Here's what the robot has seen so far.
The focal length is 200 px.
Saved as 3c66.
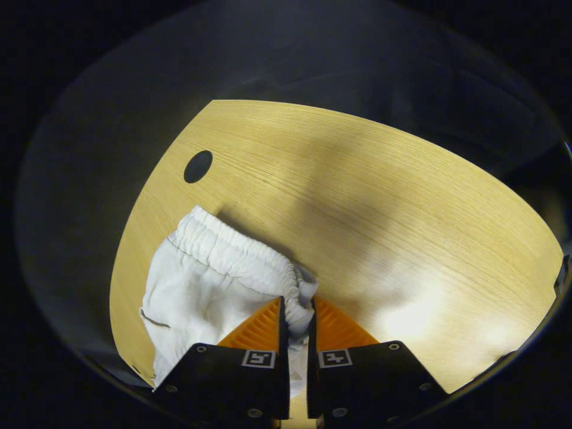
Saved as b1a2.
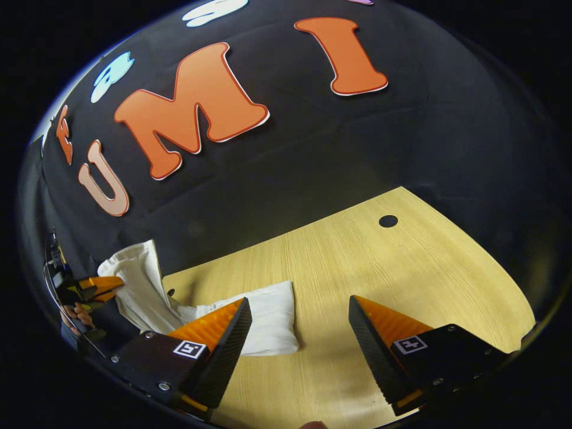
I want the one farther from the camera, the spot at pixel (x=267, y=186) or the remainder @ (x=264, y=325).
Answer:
the spot at pixel (x=267, y=186)
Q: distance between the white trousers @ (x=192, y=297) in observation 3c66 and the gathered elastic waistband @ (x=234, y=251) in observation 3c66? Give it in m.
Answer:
about 0.068 m
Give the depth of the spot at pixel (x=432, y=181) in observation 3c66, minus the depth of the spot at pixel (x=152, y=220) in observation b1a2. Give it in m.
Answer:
-0.397 m
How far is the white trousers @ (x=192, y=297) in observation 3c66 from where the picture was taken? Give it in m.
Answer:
about 0.144 m
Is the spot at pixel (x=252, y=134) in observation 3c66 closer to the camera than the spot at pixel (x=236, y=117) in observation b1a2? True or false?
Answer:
true
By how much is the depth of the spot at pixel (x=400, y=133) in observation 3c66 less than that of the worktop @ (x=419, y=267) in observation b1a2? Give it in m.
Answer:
0.144 m
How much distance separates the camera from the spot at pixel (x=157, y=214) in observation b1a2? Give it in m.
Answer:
about 0.518 m
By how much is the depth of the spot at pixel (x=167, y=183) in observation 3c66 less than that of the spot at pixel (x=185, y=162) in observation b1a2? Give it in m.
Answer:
0.172 m
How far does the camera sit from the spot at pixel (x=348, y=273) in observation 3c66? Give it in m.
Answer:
about 0.134 m
